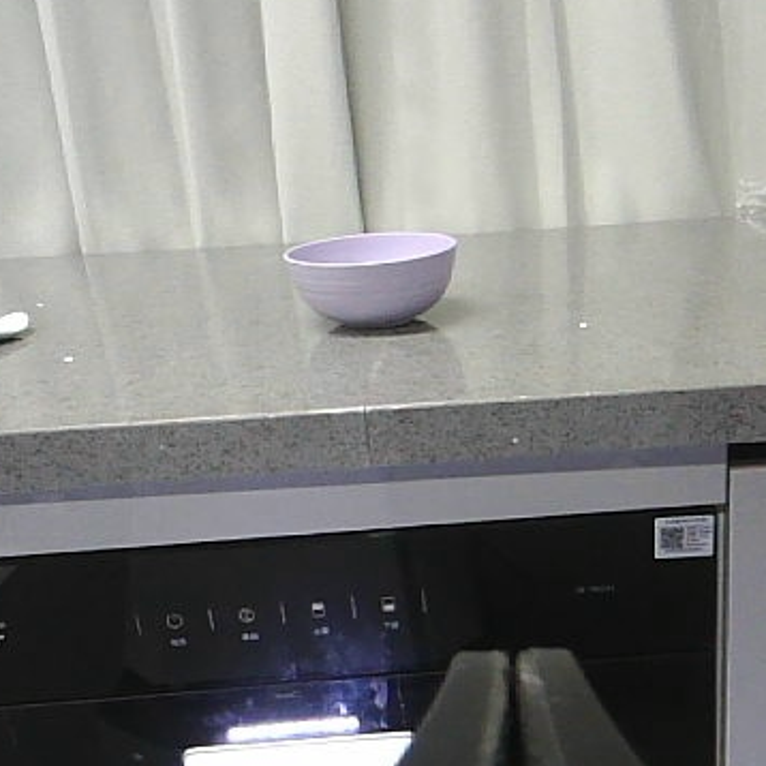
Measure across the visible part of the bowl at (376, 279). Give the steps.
Real size ≈ 11.7 cm
Opposite edges: (292, 279), (450, 279)
Size in pixels = 450 - 292 = 158 px
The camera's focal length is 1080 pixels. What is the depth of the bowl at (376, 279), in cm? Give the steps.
Depth = focal length * real size / size in pixels = 1080 * 11.7 / 158 = 80.0 cm
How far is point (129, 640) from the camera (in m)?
0.72
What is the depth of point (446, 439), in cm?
65.5
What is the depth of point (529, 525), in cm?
70.0
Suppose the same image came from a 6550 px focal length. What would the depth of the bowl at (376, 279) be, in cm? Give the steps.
Depth = focal length * real size / size in pixels = 6550 * 11.7 / 158 = 485.0 cm
